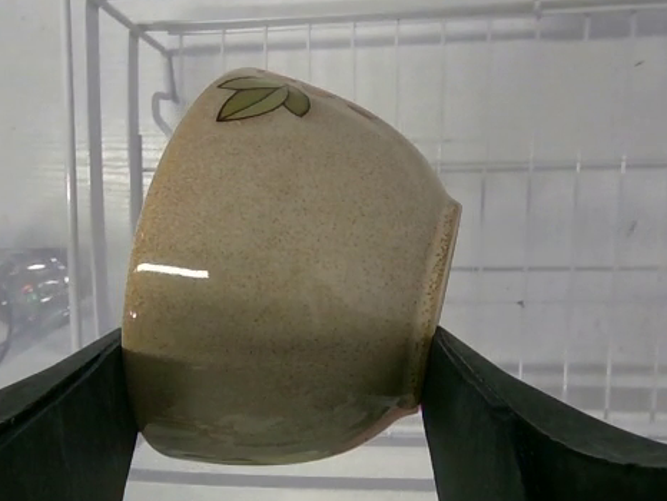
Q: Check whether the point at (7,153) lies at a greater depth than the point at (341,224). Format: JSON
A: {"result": true}
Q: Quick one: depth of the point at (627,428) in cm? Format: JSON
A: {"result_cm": 39.3}
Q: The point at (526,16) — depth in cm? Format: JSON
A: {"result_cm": 37.2}
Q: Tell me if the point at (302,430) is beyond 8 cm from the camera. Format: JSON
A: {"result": true}
